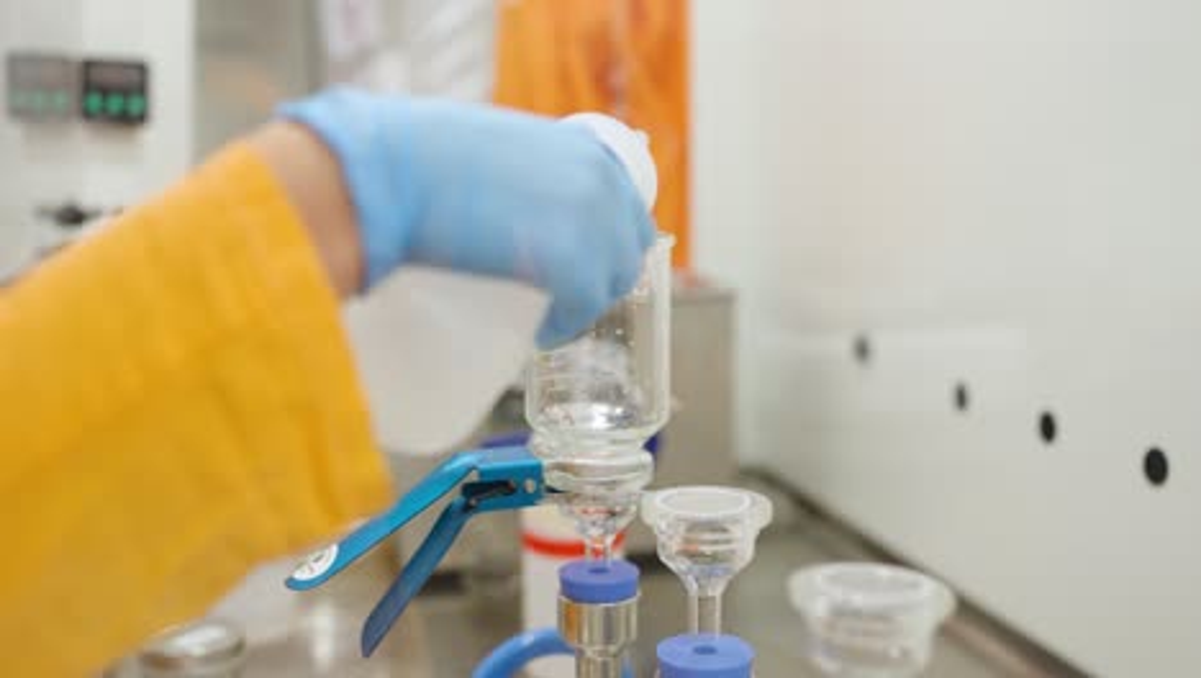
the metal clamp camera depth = 89.4cm
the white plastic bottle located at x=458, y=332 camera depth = 70.2cm
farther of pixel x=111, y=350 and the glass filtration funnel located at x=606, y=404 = the glass filtration funnel located at x=606, y=404
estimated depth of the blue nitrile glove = 66.5cm
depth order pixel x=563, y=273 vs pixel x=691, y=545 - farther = pixel x=691, y=545
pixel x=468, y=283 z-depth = 68.5cm
